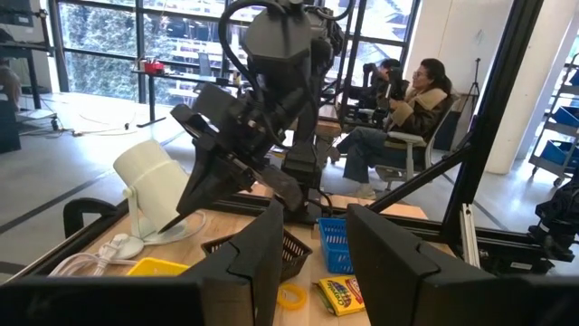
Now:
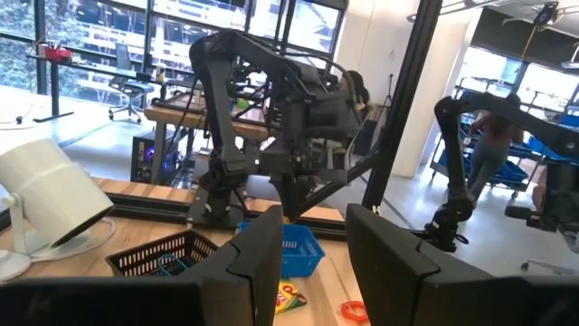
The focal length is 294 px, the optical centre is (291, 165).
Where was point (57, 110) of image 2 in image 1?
[153, 116]
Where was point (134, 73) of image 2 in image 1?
[214, 79]
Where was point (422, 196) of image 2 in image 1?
[520, 195]
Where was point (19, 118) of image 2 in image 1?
[126, 124]
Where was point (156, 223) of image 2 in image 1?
[239, 216]
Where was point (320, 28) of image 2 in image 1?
[393, 16]
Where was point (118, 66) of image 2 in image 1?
[200, 73]
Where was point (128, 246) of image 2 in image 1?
[217, 236]
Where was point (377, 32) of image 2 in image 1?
[460, 12]
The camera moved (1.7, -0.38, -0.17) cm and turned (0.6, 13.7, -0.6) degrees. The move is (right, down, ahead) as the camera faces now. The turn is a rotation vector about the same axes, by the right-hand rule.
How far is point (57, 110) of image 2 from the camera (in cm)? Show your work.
Match in image 1: (153, 116)
Lens distortion: small
With the camera's turn undone = (153, 116) rotated by (-0.6, -13.7, 0.6) degrees = (55, 109)
Disparity in x = 55 - 57 = -2 px, too small to triangulate
Depth ≈ 372.1 cm
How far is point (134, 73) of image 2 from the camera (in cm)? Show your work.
Match in image 1: (214, 79)
Lens distortion: small
With the camera's turn undone = (214, 79) rotated by (-0.6, -13.7, 0.6) degrees = (134, 73)
Disparity in x = 134 - 134 = 0 px, too small to triangulate
Depth ≈ 366.2 cm
